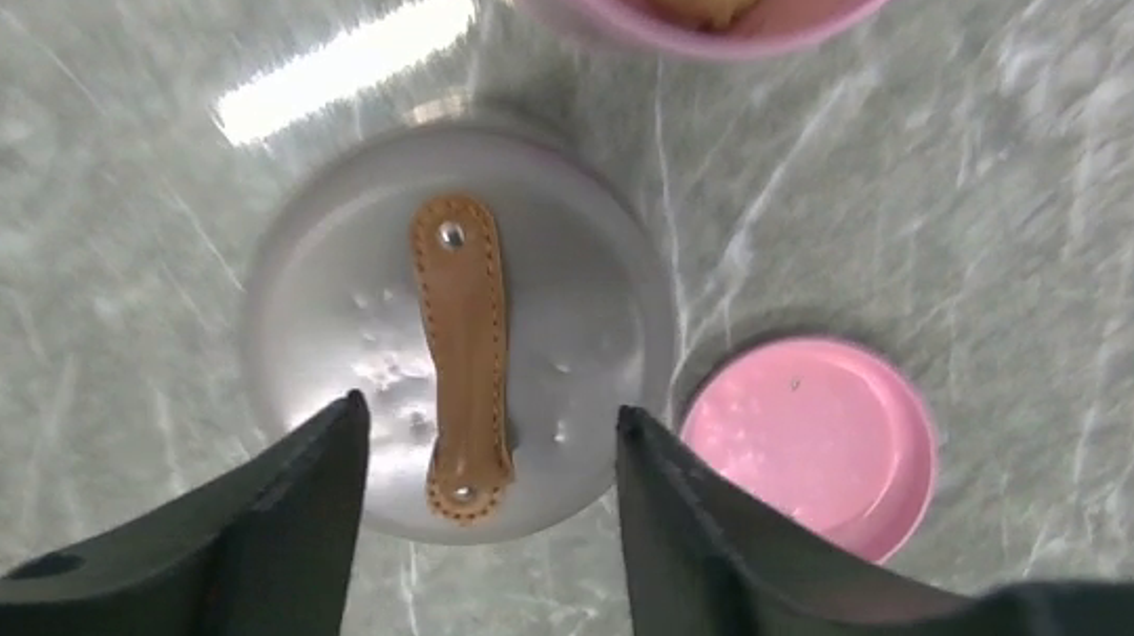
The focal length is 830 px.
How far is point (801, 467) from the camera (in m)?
0.38
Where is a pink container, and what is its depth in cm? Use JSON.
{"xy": [809, 422], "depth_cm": 37.7}
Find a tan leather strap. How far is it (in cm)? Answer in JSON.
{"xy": [454, 238], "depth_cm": 18.2}
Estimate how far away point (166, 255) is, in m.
0.35
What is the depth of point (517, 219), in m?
0.18
